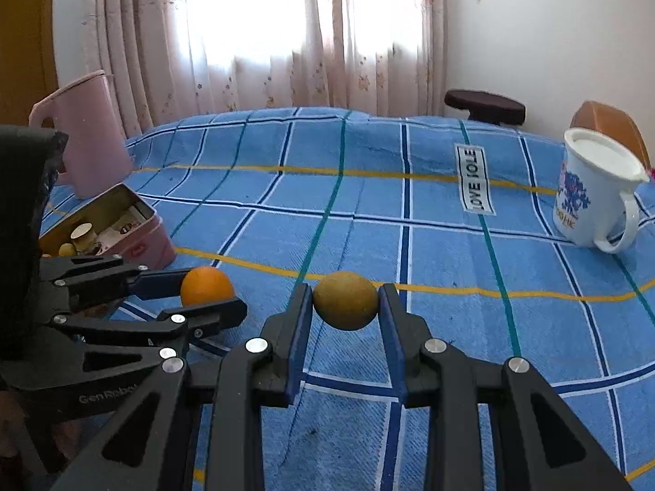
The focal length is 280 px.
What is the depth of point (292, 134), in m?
0.360
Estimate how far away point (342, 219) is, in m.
0.263
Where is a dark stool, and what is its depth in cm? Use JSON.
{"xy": [486, 106], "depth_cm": 158.4}
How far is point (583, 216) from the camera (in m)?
0.196
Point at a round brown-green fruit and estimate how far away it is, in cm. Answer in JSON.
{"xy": [345, 299], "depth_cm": 10.9}
